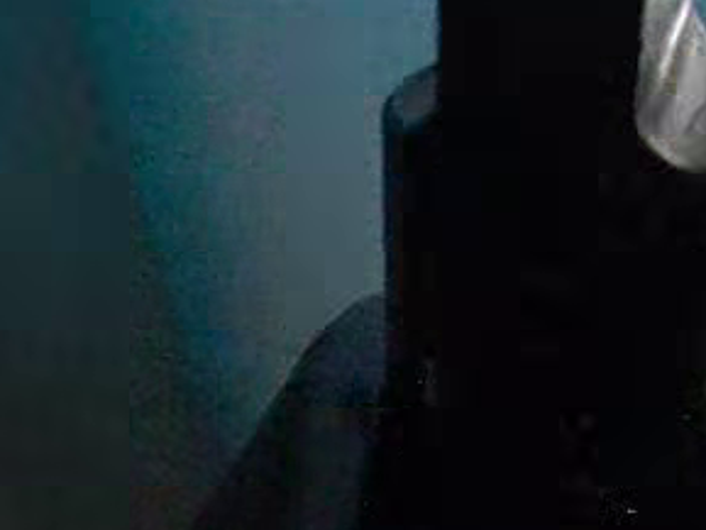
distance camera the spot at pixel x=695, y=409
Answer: Roughly 64 mm.
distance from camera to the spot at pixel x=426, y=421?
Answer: It's roughly 69 mm from the lens.
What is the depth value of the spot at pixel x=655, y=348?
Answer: Its depth is about 61 mm.
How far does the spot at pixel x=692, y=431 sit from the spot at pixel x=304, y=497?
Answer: Looks like 26 mm.
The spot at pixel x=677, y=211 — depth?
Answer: That's 58 mm.
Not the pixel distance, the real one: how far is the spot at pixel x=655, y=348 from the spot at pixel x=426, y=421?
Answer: ~17 mm
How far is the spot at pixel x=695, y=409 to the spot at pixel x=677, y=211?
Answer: They're about 15 mm apart.
